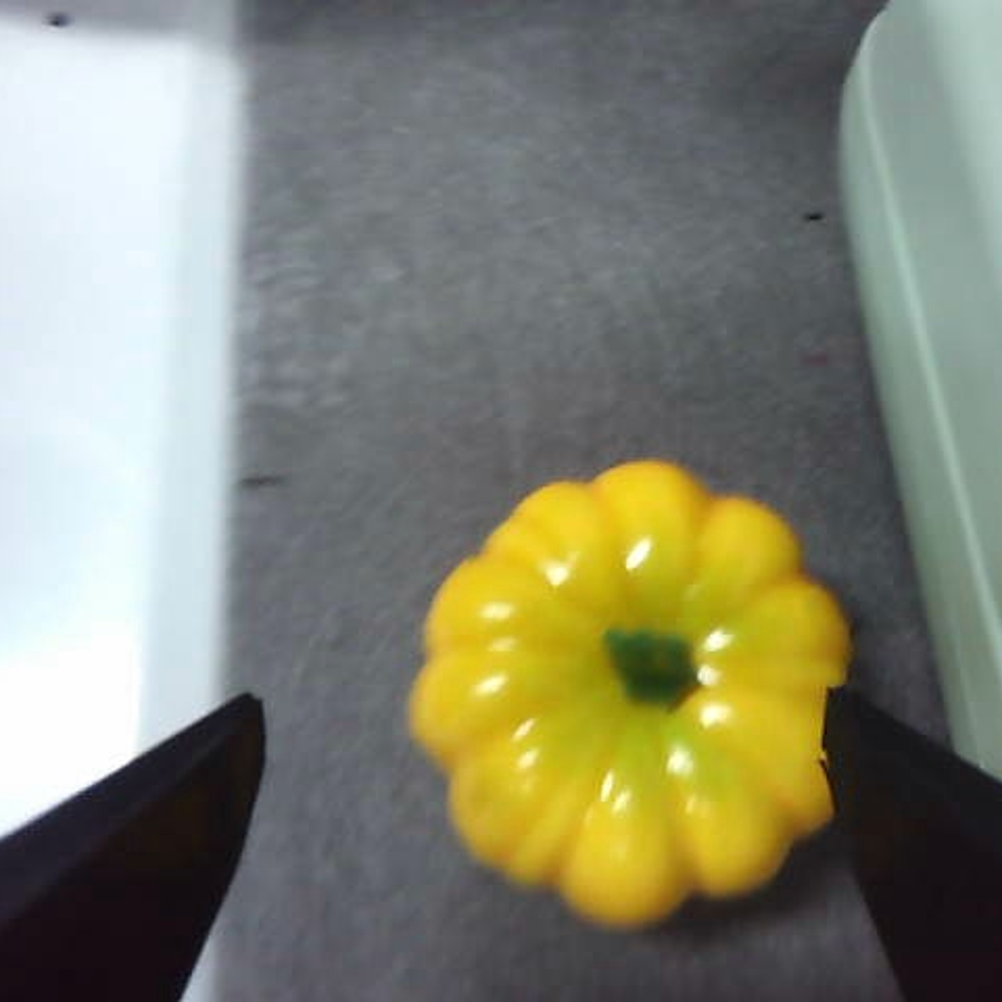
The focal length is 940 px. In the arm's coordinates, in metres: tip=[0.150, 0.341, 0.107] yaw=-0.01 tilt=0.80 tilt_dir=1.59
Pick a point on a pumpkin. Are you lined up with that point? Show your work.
Pumpkin: at (631, 677)
Where the gripper would land if lowered straight down: (552, 762)
Error right in the image ≈ 0.013 m
Error up in the image ≈ 0.013 m
Image right, in the arm's axes = (cos(yaw), sin(yaw)) = (cos(-0.01), sin(-0.01)) = (1.000, -0.010)
Image up, in the arm's axes = (-sin(yaw), cos(yaw)) = (0.010, 1.000)
Move = error right × image right + error up × image up = 0.013 × (1.000, -0.010) + 0.013 × (0.010, 1.000) = (0.013, 0.013) m
Target = tip + move = (0.150, 0.341) + (0.013, 0.013) = (0.163, 0.354) m
Distance to move = √(0.013² + 0.013²) = 0.018 m
Lined up (within 0.02 m)? 0.018 < 0.02, so yes
